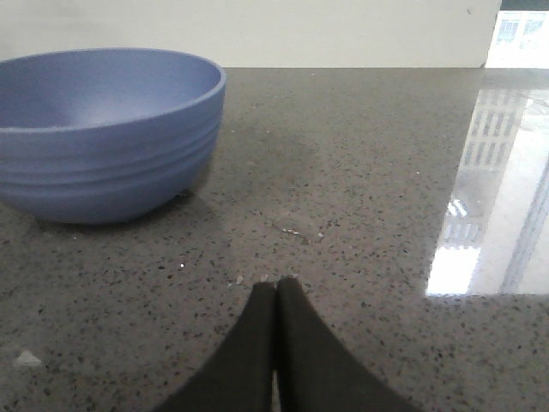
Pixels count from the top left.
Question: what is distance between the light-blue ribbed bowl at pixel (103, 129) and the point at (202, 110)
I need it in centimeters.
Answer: Best guess: 4.8 cm.

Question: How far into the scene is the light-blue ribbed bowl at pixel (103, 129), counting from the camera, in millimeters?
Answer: Maybe 181 mm.

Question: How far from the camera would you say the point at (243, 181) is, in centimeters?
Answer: 28.3 cm from the camera.

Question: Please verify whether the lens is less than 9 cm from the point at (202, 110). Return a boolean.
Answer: False

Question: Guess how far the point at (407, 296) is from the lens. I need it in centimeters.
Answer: Roughly 19.4 cm.

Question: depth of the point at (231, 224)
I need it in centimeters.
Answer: About 24.0 cm.

